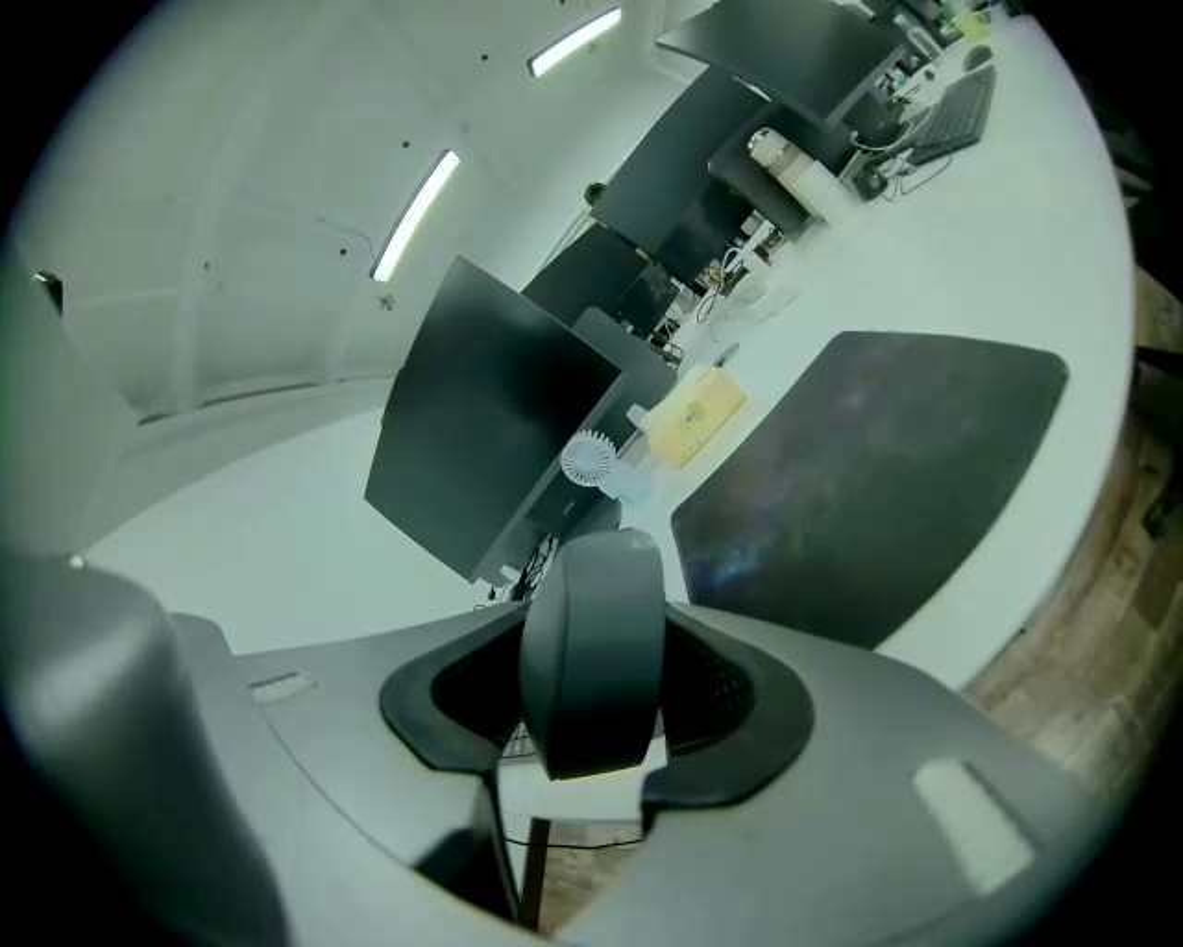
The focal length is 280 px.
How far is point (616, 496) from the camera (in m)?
0.374
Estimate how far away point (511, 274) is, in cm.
265.2
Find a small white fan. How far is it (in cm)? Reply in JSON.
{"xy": [588, 461], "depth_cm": 35.5}
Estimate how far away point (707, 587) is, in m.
0.180
